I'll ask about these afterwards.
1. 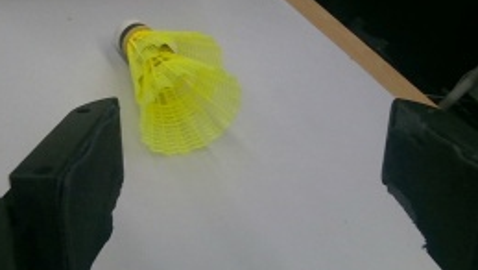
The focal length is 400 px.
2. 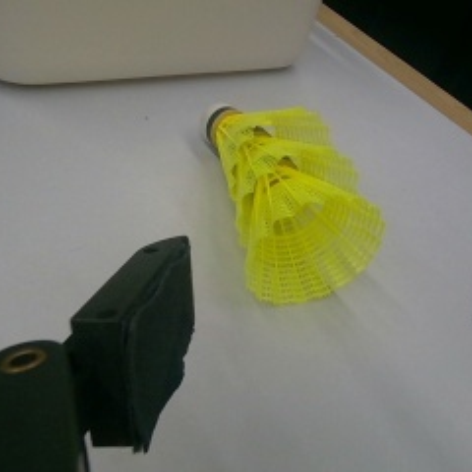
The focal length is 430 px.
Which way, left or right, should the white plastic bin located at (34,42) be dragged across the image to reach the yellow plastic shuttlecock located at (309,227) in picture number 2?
right
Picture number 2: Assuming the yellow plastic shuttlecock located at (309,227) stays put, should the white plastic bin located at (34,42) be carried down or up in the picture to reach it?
down
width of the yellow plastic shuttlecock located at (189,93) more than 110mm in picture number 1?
No.
